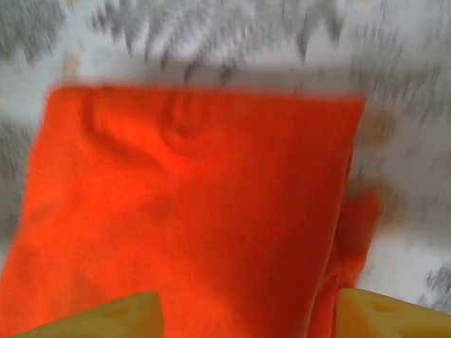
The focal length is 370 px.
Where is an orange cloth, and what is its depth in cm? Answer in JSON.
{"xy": [199, 199], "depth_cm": 15.2}
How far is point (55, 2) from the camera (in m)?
0.246
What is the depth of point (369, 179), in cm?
17.9
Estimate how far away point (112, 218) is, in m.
0.159
